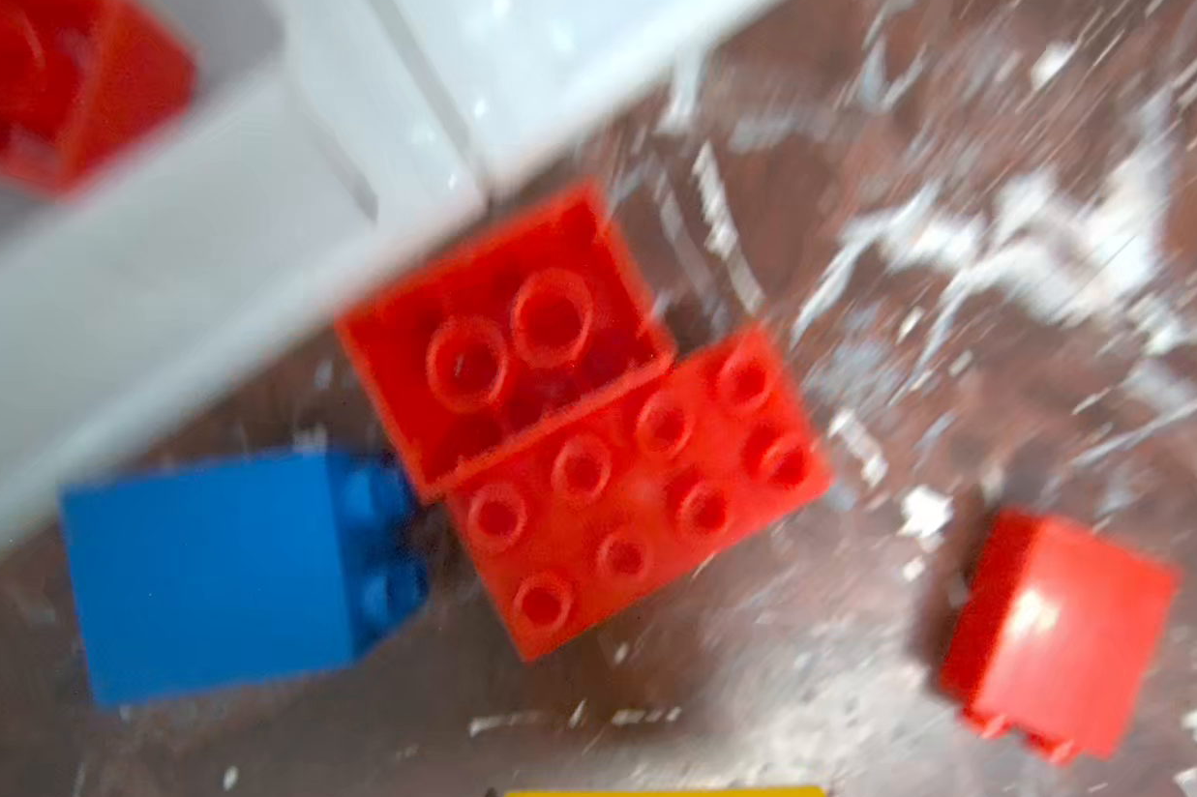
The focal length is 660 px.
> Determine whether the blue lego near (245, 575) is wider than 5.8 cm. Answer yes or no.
No
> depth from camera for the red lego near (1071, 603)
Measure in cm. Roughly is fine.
13
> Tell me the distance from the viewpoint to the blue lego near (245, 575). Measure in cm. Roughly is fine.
10
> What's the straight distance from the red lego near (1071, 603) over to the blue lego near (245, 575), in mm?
147
